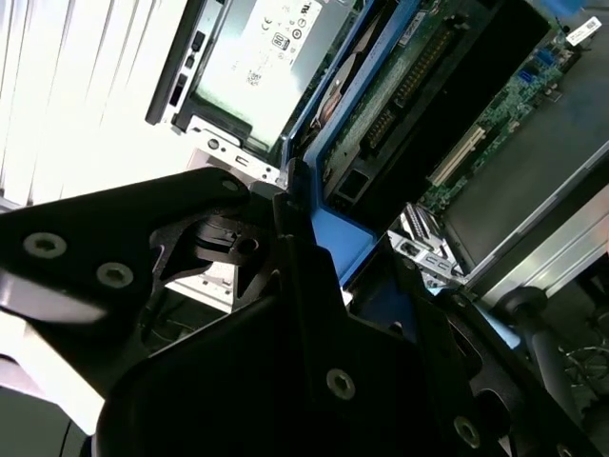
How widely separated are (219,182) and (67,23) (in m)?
0.450

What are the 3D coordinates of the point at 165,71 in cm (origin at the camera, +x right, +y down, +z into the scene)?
(-10.3, -11.6, 27.9)

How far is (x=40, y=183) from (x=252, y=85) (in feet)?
1.337

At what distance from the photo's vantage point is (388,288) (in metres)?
0.120

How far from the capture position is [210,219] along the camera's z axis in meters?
0.103

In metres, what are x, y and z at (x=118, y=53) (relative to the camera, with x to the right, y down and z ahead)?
(-0.215, -0.201, 0.434)

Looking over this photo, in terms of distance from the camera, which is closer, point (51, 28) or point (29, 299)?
point (29, 299)

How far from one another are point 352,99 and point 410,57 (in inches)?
1.33

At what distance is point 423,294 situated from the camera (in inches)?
4.61

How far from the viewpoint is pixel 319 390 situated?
0.206ft

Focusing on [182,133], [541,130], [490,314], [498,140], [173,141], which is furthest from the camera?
[490,314]

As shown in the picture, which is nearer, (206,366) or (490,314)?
(206,366)

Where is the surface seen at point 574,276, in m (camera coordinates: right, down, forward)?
(0.426, 0.078, 0.584)

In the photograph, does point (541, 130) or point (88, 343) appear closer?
point (88, 343)

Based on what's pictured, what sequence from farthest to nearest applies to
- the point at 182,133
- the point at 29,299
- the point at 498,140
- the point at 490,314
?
the point at 490,314 > the point at 498,140 > the point at 182,133 > the point at 29,299

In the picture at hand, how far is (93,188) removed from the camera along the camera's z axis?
0.529 metres

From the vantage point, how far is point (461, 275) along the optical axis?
388mm

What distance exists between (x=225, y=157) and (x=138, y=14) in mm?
235

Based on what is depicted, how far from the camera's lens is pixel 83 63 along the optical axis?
441 mm

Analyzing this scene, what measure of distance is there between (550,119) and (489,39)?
1.209 ft

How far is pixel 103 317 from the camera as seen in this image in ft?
0.211

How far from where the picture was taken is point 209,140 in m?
0.307

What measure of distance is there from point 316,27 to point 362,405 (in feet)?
0.895
